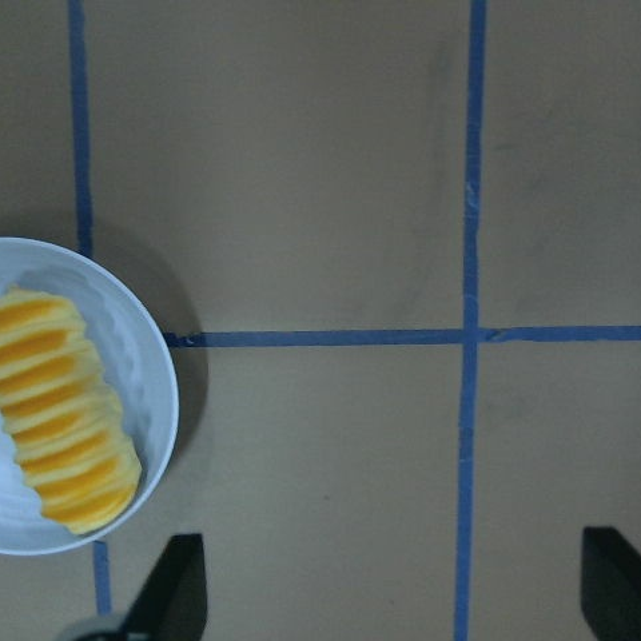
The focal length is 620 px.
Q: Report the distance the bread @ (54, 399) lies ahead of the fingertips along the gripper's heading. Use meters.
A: 0.202 m
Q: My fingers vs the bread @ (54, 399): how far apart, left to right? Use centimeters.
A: Left by 18.2 cm
